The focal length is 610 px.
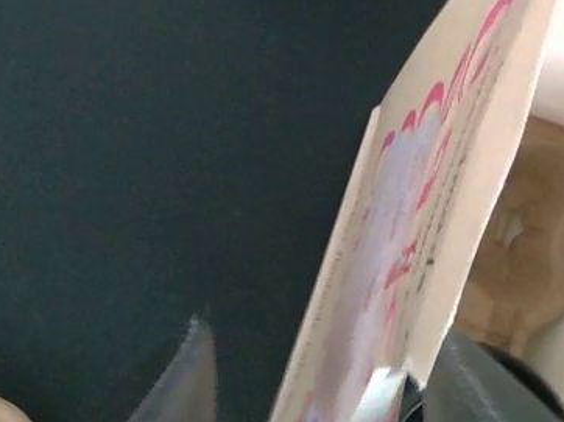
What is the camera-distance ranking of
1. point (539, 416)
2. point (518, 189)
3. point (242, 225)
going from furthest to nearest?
1. point (242, 225)
2. point (518, 189)
3. point (539, 416)

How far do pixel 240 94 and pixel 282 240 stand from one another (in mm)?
89

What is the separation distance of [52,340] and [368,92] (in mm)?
222

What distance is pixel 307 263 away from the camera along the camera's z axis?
1.125 ft

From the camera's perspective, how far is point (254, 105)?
0.357 metres

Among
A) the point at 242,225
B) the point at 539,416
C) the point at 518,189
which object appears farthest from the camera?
the point at 242,225

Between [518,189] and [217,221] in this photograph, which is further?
[217,221]

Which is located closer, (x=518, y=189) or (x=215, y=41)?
(x=518, y=189)

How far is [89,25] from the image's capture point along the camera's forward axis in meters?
0.367

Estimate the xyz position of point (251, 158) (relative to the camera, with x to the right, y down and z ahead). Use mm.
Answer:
(-17, -31, 353)

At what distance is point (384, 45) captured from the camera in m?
0.361

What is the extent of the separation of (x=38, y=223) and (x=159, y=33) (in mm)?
130

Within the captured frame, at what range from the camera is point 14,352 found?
1.116ft

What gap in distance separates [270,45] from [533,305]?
0.206m

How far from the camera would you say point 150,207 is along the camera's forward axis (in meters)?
0.350

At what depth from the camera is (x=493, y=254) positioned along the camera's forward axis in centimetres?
32.1

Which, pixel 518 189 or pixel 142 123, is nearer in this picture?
pixel 518 189

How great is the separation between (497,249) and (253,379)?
0.146m

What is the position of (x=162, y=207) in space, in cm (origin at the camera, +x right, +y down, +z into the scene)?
(-6.6, -0.3, 35.0)

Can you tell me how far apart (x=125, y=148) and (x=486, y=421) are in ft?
1.024

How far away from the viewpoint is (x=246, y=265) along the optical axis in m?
0.344

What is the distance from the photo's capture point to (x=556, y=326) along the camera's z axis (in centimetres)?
29.8

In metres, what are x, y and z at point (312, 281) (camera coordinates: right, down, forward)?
(0.017, 0.038, 0.341)
